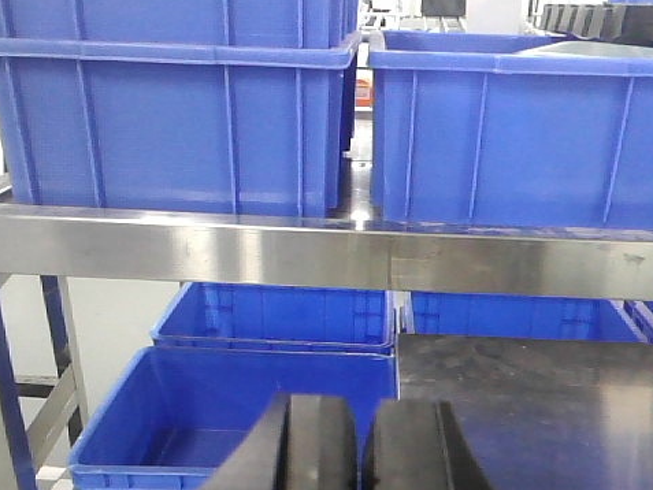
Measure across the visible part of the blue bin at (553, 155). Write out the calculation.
Actual size ≈ 16.1 cm
Edges: (551, 225), (558, 57)
Size in the image = √((558 - 551)² + (225 - 57)²) = 168 px
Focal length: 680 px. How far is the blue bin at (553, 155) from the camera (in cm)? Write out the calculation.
Depth = focal length · actual size / size in the image = 680 · 16.1 / 168 = 65.2 cm
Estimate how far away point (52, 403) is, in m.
1.390
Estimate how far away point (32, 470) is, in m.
0.781
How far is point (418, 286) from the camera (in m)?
0.646
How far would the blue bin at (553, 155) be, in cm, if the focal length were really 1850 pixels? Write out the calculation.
Depth = focal length · actual size / size in the image = 1850 · 16.1 / 168 = 177.3 cm
